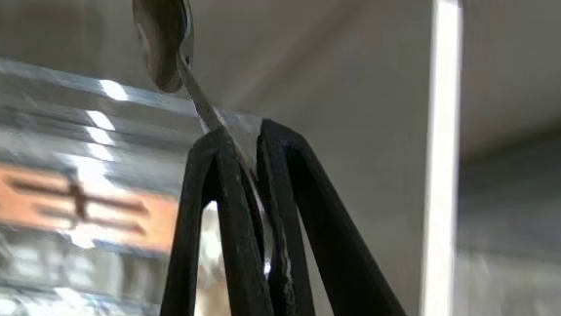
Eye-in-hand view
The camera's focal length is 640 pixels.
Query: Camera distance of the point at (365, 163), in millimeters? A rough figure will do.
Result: It's about 476 mm away.
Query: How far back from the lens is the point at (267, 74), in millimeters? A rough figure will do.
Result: I'd say 696 mm.
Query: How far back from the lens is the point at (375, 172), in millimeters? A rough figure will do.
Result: Its depth is about 459 mm.
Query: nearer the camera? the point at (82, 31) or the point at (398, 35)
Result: Should be the point at (398, 35).
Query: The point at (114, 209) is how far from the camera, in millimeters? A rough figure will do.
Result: The camera is 511 mm from the point at (114, 209).
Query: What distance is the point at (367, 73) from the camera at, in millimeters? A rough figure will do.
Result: It's about 511 mm away.
